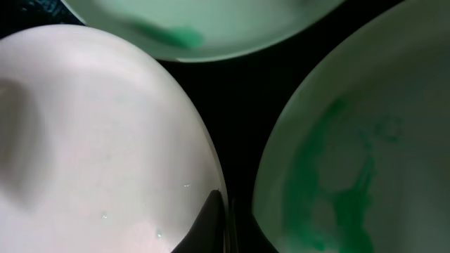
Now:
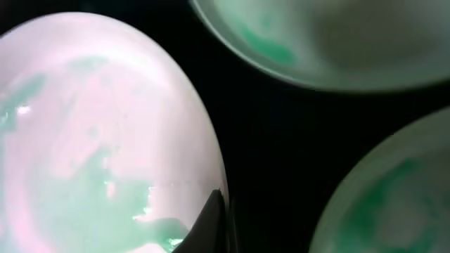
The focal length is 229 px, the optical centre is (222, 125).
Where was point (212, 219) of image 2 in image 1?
on the gripper
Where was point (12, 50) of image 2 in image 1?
out of view
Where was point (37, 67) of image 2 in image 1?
out of view
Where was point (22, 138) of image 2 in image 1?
out of view
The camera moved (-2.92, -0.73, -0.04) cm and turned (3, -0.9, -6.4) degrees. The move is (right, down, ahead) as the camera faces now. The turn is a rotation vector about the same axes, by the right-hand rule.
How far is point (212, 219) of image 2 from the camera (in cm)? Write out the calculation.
In image 1: it moves with the camera, so can't triangulate
Estimated depth: about 6.9 cm
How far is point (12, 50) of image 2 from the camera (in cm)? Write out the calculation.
In image 1: out of view, so can't triangulate
Estimated depth: about 13.3 cm
